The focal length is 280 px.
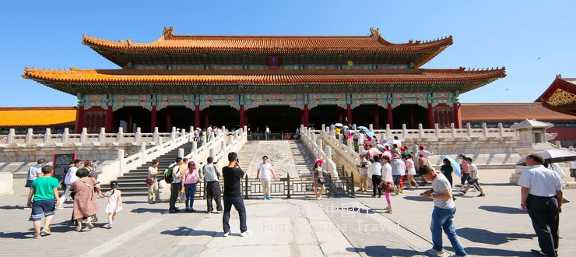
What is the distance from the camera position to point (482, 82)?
22474mm

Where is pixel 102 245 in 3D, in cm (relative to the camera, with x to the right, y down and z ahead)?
(-315, 198, 457)

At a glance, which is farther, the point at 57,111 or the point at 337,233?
the point at 57,111

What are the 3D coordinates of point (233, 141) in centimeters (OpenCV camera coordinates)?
(-308, 72, 1529)

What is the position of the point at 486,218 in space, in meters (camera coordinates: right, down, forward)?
(4.35, 1.98, 6.13)

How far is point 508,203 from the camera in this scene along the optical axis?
7.70 metres

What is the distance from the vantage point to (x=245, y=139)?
19012 mm

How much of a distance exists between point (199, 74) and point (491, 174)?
22325 millimetres

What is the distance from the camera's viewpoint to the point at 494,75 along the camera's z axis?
2193 cm

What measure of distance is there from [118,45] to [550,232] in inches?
1113

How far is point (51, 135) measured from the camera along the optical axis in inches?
636

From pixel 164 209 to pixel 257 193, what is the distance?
3280 mm

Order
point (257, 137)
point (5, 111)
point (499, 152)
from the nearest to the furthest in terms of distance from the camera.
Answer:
point (499, 152) → point (257, 137) → point (5, 111)

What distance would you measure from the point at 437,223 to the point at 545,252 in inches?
60.5

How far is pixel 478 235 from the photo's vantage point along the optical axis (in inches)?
193

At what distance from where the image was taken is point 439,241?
153 inches

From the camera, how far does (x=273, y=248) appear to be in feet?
13.5

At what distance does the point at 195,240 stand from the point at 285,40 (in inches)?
1096

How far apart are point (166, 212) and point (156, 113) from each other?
17310mm

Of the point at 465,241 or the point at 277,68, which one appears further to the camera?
the point at 277,68

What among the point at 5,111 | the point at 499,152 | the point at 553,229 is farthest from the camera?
the point at 5,111

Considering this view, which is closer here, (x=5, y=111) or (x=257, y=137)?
(x=257, y=137)

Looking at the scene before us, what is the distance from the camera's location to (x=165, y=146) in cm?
1511
